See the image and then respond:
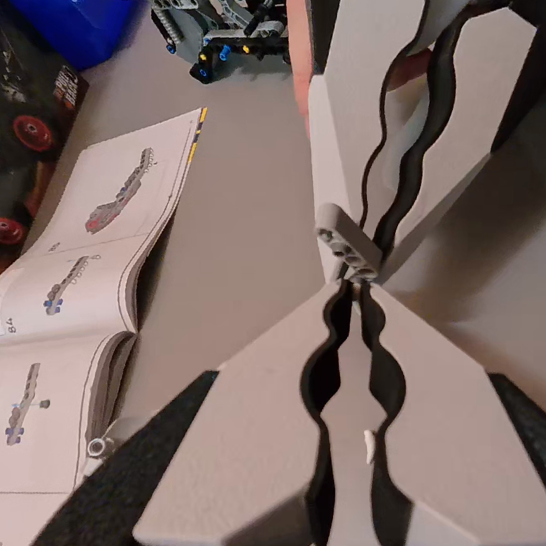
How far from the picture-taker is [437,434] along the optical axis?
0.07 metres

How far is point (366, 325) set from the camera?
0.12 meters

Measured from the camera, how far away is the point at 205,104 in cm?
38.4

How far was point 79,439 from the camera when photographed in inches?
9.30

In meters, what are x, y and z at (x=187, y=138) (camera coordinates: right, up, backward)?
(-0.058, 0.096, -0.368)

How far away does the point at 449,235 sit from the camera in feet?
0.67

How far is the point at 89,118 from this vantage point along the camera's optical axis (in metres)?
0.47

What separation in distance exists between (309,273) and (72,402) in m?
0.14

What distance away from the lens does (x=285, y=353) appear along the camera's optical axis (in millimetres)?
102

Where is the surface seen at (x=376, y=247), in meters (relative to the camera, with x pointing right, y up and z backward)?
(0.035, 0.007, -0.144)

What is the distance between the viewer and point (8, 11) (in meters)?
0.45

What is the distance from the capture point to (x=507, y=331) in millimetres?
166

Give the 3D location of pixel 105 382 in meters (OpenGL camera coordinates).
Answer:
(-0.086, -0.061, -0.251)
